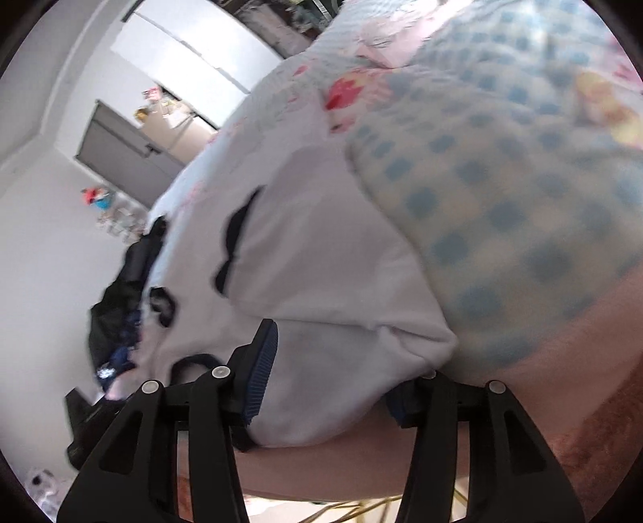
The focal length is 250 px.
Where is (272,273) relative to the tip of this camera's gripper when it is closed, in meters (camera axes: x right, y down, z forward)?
(-0.029, -0.030, 0.012)

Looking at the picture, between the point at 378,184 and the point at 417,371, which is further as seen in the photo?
the point at 378,184

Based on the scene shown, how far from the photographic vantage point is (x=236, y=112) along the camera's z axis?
1.025m

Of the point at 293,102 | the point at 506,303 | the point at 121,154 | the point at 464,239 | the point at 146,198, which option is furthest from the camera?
the point at 146,198

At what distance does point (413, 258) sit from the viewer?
0.098m

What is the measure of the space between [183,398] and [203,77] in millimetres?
2129

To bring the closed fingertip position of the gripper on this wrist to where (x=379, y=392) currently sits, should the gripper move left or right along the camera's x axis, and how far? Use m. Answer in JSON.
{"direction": "right", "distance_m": 0.021}

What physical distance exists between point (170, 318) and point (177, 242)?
31.6 cm

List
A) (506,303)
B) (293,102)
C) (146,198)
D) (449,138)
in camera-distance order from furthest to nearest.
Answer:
1. (146,198)
2. (293,102)
3. (449,138)
4. (506,303)

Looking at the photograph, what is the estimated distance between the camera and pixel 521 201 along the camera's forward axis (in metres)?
0.076

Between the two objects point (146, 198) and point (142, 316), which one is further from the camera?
point (146, 198)

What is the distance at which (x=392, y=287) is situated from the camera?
0.095 meters

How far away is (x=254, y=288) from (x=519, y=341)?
13.9 centimetres

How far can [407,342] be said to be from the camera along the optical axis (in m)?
0.082

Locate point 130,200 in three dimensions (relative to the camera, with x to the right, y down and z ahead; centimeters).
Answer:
(-232.2, -74.7, 230.3)

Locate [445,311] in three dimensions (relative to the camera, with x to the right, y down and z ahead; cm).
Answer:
(4.8, 1.9, 8.5)

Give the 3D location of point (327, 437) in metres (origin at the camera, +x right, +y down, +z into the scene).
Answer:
(0.003, 0.078, 0.091)

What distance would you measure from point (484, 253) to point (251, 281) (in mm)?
129

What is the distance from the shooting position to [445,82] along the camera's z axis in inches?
5.60

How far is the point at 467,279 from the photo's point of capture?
83 mm

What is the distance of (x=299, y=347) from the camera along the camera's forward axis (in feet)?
0.387

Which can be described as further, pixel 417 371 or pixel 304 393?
pixel 304 393

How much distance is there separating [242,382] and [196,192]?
2.451 ft

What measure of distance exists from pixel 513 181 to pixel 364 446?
131 mm

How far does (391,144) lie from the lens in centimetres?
14.4

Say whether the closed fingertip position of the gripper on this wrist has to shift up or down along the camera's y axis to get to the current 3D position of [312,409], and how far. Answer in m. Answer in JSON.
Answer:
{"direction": "down", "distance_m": 0.031}

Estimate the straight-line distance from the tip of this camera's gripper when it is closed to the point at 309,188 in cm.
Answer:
8.6
